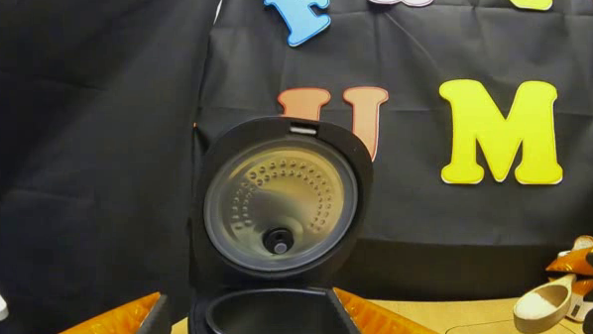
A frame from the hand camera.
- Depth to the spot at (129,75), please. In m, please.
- 0.78 meters
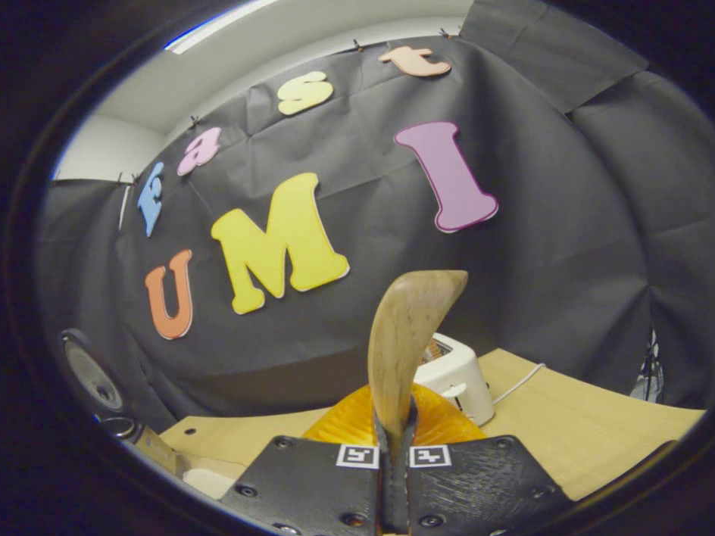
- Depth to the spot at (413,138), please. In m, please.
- 0.54 meters
